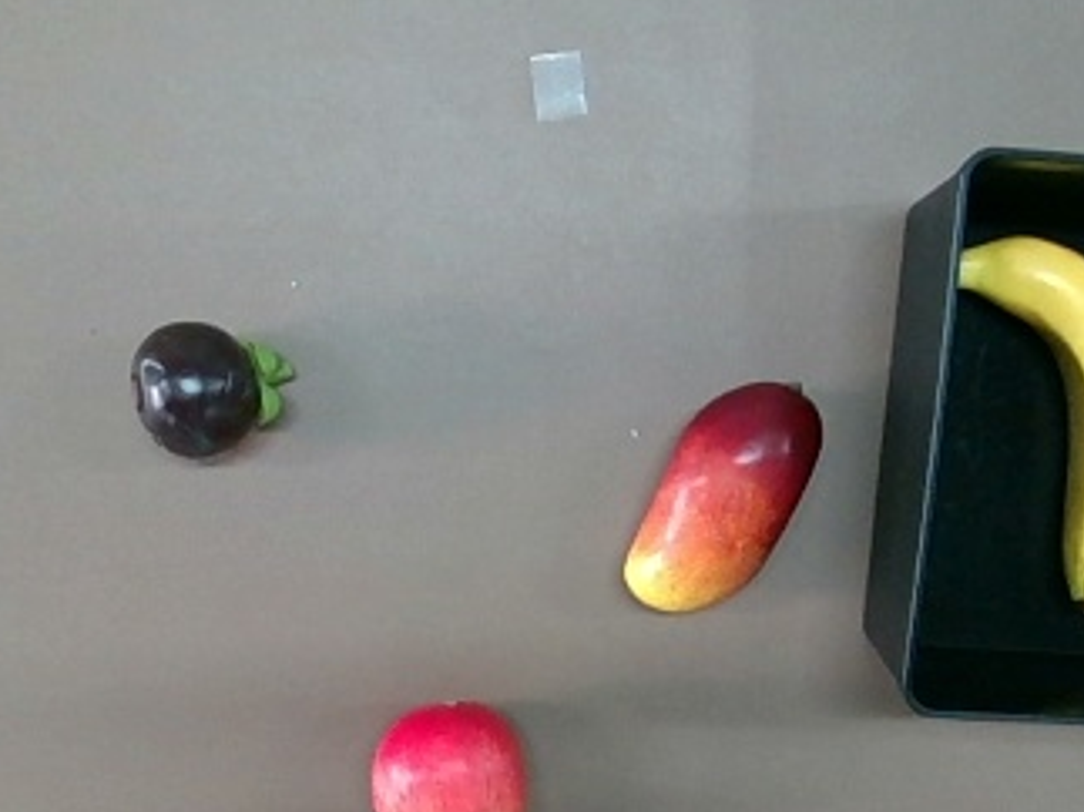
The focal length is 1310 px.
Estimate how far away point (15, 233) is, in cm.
61.9
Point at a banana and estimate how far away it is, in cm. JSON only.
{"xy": [1031, 280], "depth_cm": 59.4}
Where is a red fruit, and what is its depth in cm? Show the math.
Location: (451, 776)
Opposite edges: (374, 791), (525, 791)
Apparent span = 525 - 374 = 151 px
Actual span: about 7.1 cm
Distance = focal length * actual span / apparent span = 1310 * 7.1 / 151 = 61.6 cm
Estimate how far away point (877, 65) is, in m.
0.61
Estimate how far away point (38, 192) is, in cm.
61.6
